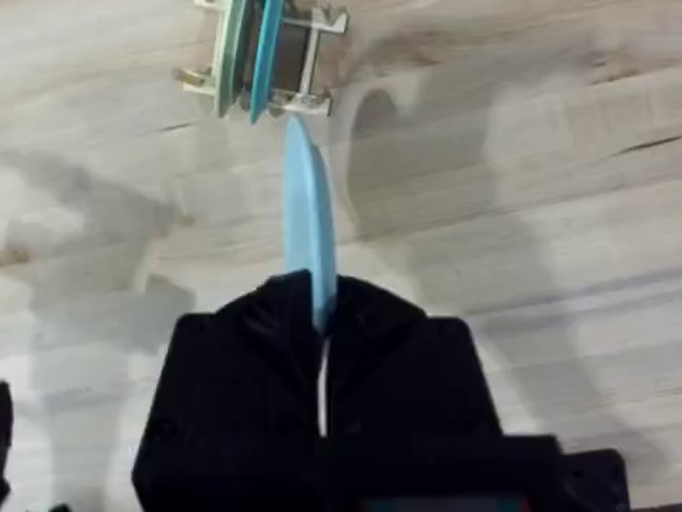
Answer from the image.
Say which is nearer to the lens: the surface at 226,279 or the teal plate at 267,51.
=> teal plate at 267,51
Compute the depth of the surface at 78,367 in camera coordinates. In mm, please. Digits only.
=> 515
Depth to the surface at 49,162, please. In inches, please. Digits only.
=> 18.5
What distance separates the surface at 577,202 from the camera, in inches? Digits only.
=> 18.0
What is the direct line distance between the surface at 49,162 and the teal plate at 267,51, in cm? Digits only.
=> 26.6
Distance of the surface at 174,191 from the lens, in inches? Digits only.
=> 18.5
